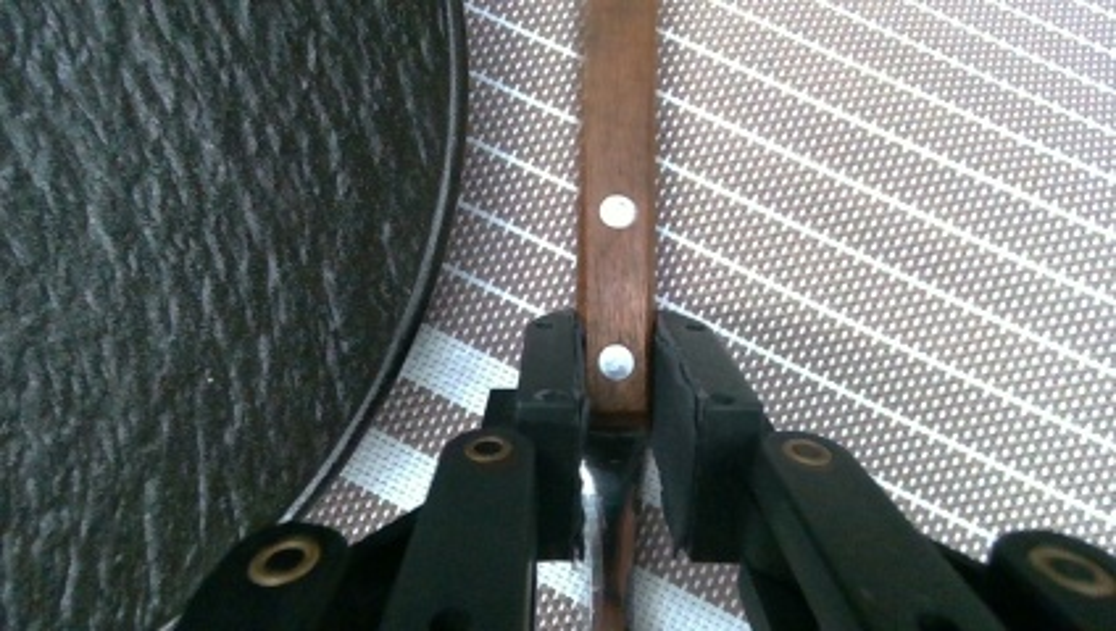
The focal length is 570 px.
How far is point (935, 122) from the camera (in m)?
0.12
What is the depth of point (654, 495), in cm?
9.2
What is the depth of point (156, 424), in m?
0.10
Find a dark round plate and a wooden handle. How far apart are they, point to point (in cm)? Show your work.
Dark round plate: pixel (235, 132), depth ≈ 11.0 cm
Wooden handle: pixel (622, 51), depth ≈ 8.9 cm
Difference in the image plane ≈ 7.3 cm
Depth difference = 11.0 − 8.9 = 2.1 cm
Total distance = √(difference in the image plane² + depth difference²) = √(7.3² + 2.1²) = 7.6 cm
